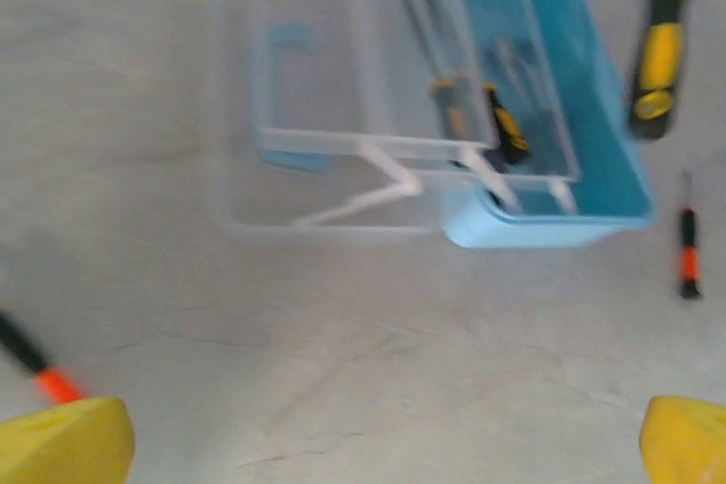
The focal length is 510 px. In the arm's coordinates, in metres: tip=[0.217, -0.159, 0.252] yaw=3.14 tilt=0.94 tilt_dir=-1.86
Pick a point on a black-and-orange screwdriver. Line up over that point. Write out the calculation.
Black-and-orange screwdriver: pixel (23, 355)
Where the gripper would land: (240, 453)
Offset right in the image ≈ -0.118 m
Offset up in the image ≈ 0.047 m
Image right, in the arm's axes = (cos(yaw), sin(yaw)) = (cos(3.14), sin(3.14)) = (-1.000, 0.002)
Image up, in the arm's axes = (-sin(yaw), cos(yaw)) = (-0.002, -1.000)
Move = offset right × image right + offset up × image up = -0.118 × (-1.000, 0.002) + 0.047 × (-0.002, -1.000) = (0.118, -0.047) m
Goal = tip + move = (0.217, -0.159) + (0.118, -0.047) = (0.335, -0.206) m
Distance to move = √(0.118² + (-0.047)²) = 0.127 m
Lined up before the move (within 0.02 m)? 0.127 ≥ 0.02, so no
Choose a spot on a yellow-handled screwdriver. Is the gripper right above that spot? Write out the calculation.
Yellow-handled screwdriver: pixel (659, 44)
Where the gripper would land: (240, 453)
Offset right in the image ≈ 0.101 m
Offset up in the image ≈ 0.124 m
Image right, in the arm's axes = (cos(yaw), sin(yaw)) = (cos(3.14), sin(3.14)) = (-1.000, 0.002)
Image up, in the arm's axes = (-sin(yaw), cos(yaw)) = (-0.002, -1.000)
Move = offset right × image right + offset up × image up = 0.101 × (-1.000, 0.002) + 0.124 × (-0.002, -1.000) = (-0.101, -0.124) m
Goal = tip + move = (0.217, -0.159) + (-0.101, -0.124) = (0.116, -0.283) m
Distance to move = √((-0.101)² + (-0.124)²) = 0.160 m
Lined up (within 0.02 m)? 0.160 ≥ 0.02, so no
